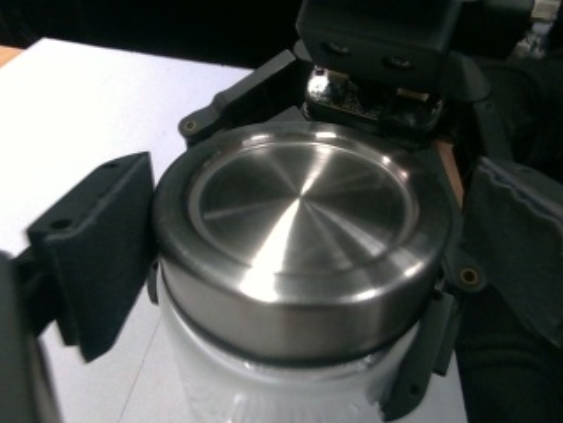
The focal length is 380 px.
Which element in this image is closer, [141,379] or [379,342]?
[379,342]

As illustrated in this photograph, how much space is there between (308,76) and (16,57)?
511 mm

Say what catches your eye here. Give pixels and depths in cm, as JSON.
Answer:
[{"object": "brushed steel lid", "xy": [303, 219], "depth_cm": 9.4}]

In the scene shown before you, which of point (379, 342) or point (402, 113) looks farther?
point (402, 113)

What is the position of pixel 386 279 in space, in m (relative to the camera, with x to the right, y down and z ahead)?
(0.022, 0.014, 0.080)

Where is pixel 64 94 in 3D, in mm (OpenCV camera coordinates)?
(-248, -134, 440)

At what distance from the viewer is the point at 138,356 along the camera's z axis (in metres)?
0.240

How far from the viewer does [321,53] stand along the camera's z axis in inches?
4.57

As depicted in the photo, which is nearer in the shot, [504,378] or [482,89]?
[482,89]

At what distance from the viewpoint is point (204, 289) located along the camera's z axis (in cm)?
8.2

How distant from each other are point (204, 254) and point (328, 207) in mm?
32

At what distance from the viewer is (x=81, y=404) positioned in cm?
21.9

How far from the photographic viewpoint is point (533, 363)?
25.0 cm

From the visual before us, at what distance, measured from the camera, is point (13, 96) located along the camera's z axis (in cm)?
43.0

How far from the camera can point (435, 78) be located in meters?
0.109

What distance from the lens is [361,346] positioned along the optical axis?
87 mm

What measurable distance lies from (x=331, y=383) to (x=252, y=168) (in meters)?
0.056

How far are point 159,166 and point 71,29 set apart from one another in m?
0.962
